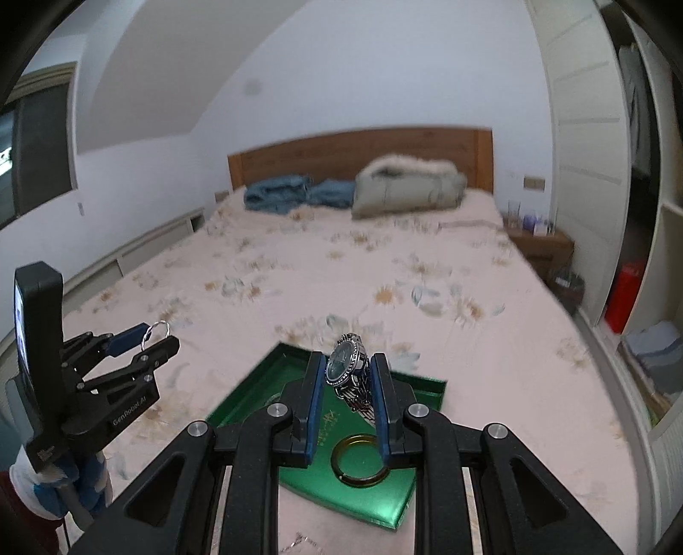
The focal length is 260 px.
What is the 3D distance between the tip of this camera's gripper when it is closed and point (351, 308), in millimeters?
463

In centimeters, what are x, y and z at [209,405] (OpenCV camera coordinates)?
(-23.1, 19.1, 36.8)

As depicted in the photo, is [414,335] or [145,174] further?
[145,174]

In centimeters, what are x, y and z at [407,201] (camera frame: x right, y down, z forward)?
(26.6, -40.3, 112.3)

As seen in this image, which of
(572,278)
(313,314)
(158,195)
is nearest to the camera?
(313,314)

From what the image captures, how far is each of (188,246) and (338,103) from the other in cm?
127.6

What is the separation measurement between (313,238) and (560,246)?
4.357 ft

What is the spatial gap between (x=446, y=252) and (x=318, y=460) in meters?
0.73

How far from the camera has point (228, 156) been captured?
1.72 metres

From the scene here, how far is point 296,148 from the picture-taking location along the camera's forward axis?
1577 millimetres

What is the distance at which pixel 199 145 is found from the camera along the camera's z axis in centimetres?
175.6

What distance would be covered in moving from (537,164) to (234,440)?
6.346 ft

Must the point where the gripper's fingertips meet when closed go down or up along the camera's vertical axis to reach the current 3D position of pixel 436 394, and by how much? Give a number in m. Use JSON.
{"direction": "down", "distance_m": 0.117}

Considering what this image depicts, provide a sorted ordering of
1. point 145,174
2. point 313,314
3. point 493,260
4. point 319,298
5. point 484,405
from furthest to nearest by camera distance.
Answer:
1. point 145,174
2. point 493,260
3. point 319,298
4. point 313,314
5. point 484,405

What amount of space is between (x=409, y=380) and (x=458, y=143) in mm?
1496

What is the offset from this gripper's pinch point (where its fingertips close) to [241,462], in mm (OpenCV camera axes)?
(-29, 8, -75)

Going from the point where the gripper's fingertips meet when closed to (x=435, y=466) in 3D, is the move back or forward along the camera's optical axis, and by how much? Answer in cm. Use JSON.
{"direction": "back", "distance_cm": 7.5}

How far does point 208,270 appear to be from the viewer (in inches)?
35.93

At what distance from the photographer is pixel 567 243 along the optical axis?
1.07 meters

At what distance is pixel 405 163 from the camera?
3.874 ft

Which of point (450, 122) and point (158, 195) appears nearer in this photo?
point (450, 122)

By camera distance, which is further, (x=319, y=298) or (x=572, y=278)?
(x=572, y=278)

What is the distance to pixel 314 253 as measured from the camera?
92.2cm

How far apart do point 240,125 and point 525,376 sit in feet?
7.19

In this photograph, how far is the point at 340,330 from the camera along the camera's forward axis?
20.62 inches

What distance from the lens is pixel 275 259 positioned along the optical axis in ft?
3.03

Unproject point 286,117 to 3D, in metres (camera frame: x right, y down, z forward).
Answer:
(-0.430, -1.211, 1.509)
